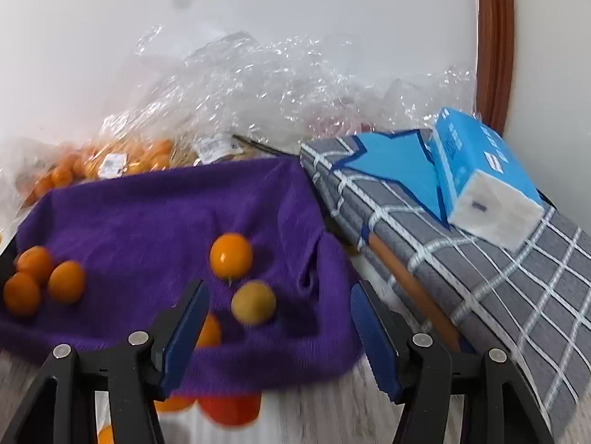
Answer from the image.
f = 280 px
Input: If a pan meant to centre the grey checked cloth seen at (475, 250) went the wrong way, which edge of the view would the grey checked cloth seen at (475, 250) drift toward, right or left?
Output: right
Input: Which side edge of the image is the blue tissue pack not nearer to than the small orange fruit seen at (230, 256), right or left?
Output: left
Input: Suppose the blue tissue pack stays put and the small orange fruit seen at (230, 256) is blown away from it. Would the small orange fruit seen at (230, 256) drift to the right in the photo?
Output: no
